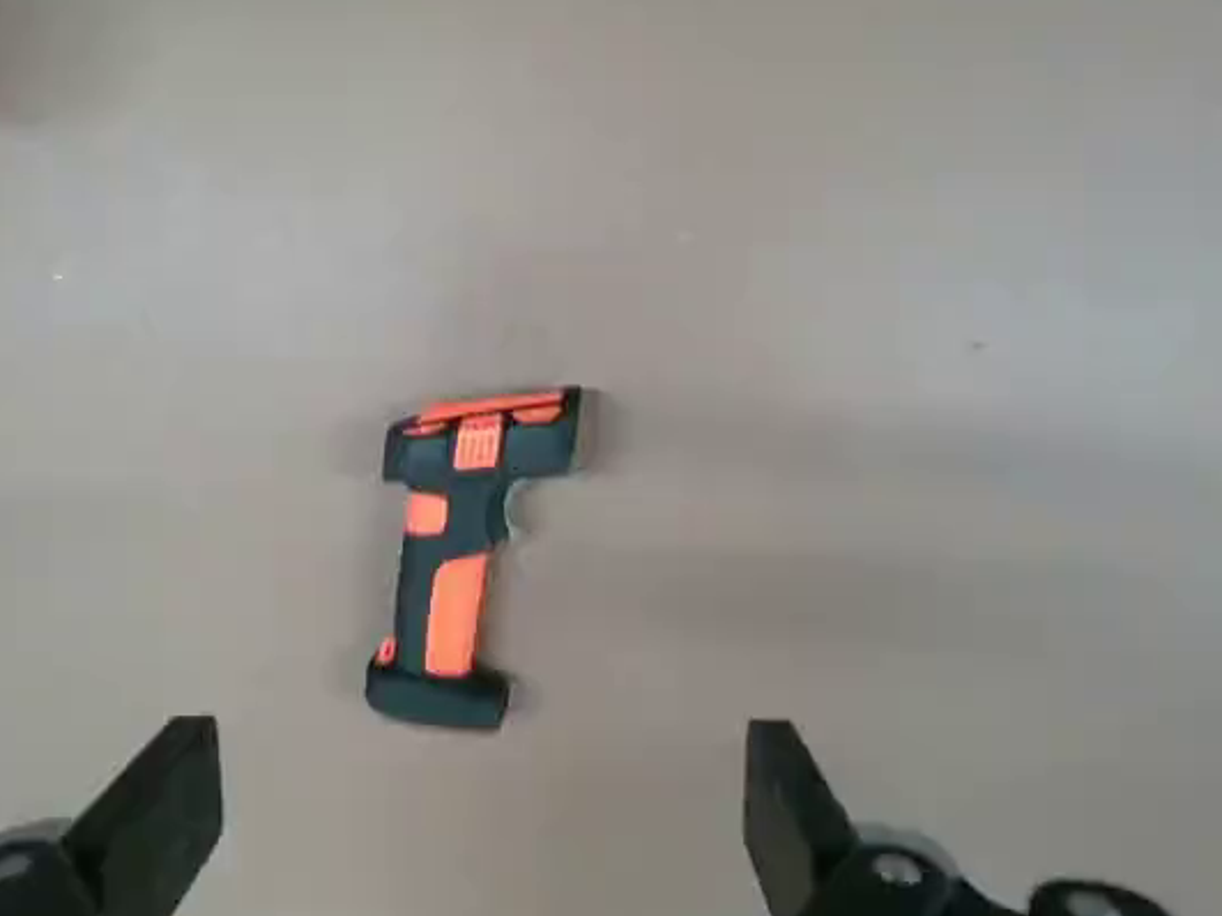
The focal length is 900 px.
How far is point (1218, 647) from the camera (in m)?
0.509
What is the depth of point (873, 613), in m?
0.509
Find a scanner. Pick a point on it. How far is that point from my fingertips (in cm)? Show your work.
Where the fingertips would meet: pixel (488, 733), depth: about 15.6 cm
Scanner: pixel (463, 553), depth: about 46.2 cm
Ahead = object depth - fingertip depth = 46.2 - 15.6 = 30.6 cm
Right of the fingertips: about -2.9 cm
Down from the fingertips: about 0.6 cm
Total distance = sqrt(ahead^2 + right^2 + down^2) = sqrt(30.6^2 + (-2.9)^2 + 0.6^2) = 30.7 cm
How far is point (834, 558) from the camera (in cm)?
50.6
